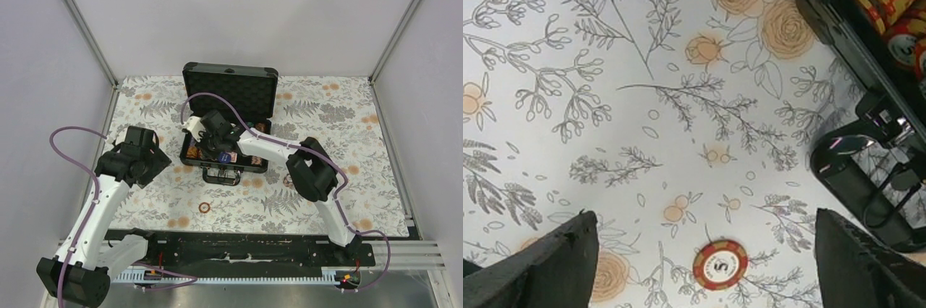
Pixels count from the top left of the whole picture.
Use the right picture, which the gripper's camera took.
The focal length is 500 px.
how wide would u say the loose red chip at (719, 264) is 1.6 inches.
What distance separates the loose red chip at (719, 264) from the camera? 13.7 inches.
